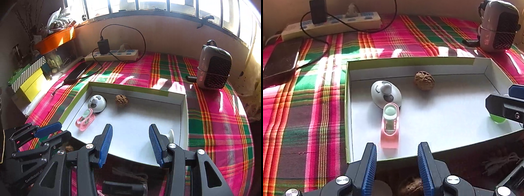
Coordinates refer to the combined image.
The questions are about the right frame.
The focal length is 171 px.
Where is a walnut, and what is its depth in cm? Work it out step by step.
Position in the image: (424, 80)
Opposite edges: (424, 71), (424, 91)
Size in the image = 91 - 71 = 20 px
True size ≈ 2.7 cm
Distance from the camera = focal length · true size / size in the image = 171 · 2.7 / 20 = 23.1 cm
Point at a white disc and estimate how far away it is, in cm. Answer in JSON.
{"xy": [380, 195], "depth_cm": 12.6}
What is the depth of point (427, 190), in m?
0.079
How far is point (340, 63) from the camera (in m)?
0.275
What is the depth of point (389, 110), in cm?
18.1
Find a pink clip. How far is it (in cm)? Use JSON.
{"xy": [389, 128], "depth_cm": 17.1}
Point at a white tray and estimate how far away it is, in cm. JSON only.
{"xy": [493, 71], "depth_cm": 25.7}
